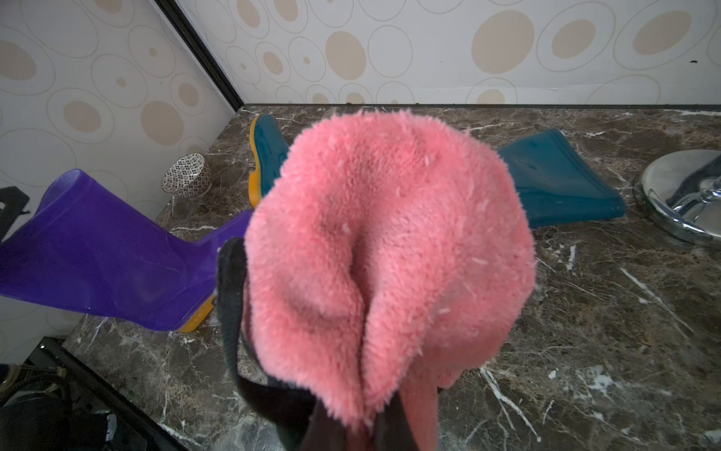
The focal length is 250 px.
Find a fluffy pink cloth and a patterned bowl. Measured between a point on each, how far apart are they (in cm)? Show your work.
Fluffy pink cloth: pixel (389, 240), depth: about 7.4 cm
Patterned bowl: pixel (189, 166), depth: about 64.9 cm
Gap across the image: about 46.8 cm
Depth gap = 64.9 - 7.4 = 57.5 cm
Straight-line distance = sqrt(gap across the image^2 + depth gap^2) = sqrt(46.8^2 + 57.5^2) = 74.1 cm
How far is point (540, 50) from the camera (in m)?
0.47
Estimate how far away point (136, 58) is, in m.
0.61
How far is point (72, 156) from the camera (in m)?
0.54
